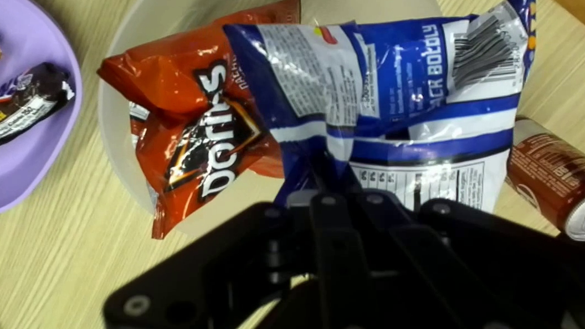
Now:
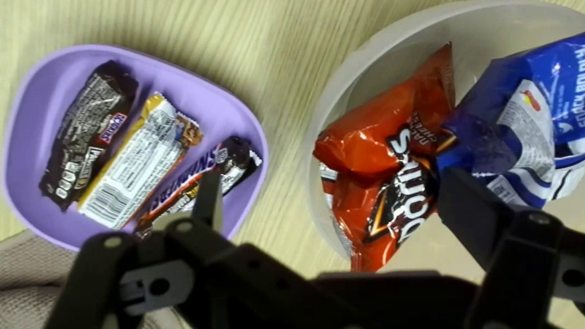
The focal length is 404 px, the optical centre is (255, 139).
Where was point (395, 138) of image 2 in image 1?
[206, 74]
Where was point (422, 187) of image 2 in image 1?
[231, 134]
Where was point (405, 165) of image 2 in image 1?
[214, 106]
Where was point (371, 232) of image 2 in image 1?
[170, 180]
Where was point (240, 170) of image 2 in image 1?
[46, 102]
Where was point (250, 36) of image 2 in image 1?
out of view
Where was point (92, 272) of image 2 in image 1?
on the gripper
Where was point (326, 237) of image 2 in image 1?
[127, 185]
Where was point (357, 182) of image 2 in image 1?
[165, 123]
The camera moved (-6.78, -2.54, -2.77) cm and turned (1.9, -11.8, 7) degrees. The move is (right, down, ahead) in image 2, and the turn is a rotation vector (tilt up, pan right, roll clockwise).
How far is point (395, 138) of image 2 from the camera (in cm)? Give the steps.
Match in image 1: (206, 74)
Lens distortion: small
Without the rotation = (206, 74) rotated by (-1.9, 11.8, -7) degrees = (283, 89)
Disparity in x = 283 - 395 = -112 px
Pixels from centre = 283 - 255 = 28 px
Depth = (focal length * move right - pixels from centre * move ahead) / disparity = (404 * (-6.78) - 28 * (-2.77)) / (-112) = (-2739.12 - (-77.56)) / (-112) = -2661.56 / (-112) = 23.8 cm
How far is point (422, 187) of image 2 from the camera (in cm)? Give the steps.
Match in image 1: (231, 134)
Lens distortion: small
Without the rotation = (231, 134) rotated by (-1.9, 11.8, -7) degrees = (315, 145)
Disparity in x = 315 - 422 = -107 px
Pixels from centre = 315 - 255 = 60 px
Depth = (focal length * move right - pixels from centre * move ahead) / disparity = (404 * (-6.78) - 60 * (-2.77)) / (-107) = (-2739.12 - (-166.2)) / (-107) = -2572.92 / (-107) = 24.0 cm
